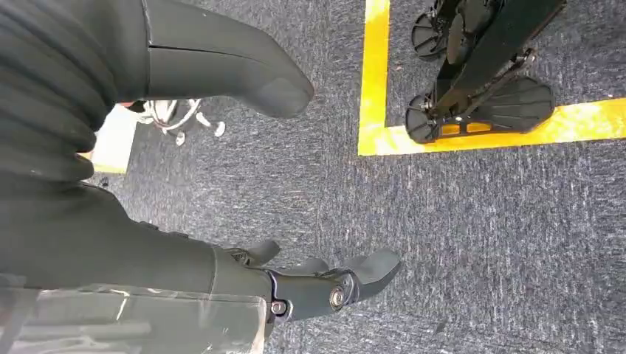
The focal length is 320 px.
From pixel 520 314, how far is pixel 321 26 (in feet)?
2.380

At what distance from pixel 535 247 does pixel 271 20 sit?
82.9cm

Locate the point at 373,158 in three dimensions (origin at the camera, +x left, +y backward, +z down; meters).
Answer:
(-0.124, -0.658, -0.042)

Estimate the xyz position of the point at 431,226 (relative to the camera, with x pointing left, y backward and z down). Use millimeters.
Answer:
(-213, -575, 86)

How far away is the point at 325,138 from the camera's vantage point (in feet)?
2.399

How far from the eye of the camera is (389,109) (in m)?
0.657

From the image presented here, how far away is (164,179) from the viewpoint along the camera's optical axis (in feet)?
3.419

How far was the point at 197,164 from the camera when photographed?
0.964 m

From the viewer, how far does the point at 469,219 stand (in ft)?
1.778

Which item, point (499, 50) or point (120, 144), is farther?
point (120, 144)

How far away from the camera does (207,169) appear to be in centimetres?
94.0

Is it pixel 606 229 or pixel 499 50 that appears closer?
pixel 499 50

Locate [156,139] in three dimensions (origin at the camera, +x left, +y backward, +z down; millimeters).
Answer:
(544, -1105, -141)

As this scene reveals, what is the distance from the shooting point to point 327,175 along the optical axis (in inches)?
28.13

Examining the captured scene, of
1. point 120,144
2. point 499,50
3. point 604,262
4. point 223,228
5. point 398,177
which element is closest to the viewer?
point 499,50

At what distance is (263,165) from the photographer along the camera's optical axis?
823 mm

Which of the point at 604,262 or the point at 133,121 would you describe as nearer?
the point at 604,262

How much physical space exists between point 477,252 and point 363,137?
30.8 cm

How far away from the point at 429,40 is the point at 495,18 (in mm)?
363

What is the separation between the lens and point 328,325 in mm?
655

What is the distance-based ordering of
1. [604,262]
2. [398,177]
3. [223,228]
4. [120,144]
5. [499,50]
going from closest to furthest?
[499,50]
[604,262]
[398,177]
[223,228]
[120,144]

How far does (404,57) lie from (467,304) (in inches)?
19.03

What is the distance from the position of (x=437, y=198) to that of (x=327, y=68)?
15.74 inches
